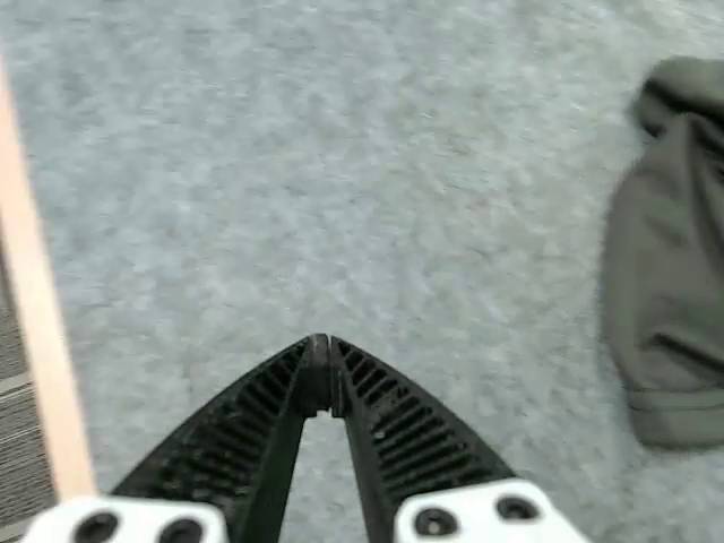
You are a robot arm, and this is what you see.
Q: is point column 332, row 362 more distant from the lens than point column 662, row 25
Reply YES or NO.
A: NO.
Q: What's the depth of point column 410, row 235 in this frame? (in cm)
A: 21.4 centimeters.
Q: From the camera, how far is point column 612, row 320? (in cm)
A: 19.4 centimeters.
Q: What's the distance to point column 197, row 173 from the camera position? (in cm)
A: 23.2 centimeters.
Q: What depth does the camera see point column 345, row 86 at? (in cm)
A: 23.4 centimeters.
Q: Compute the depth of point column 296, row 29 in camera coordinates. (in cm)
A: 24.2 centimeters.
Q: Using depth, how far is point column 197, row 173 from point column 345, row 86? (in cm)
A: 7.7 centimeters.
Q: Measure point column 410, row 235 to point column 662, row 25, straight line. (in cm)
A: 14.7 centimeters.
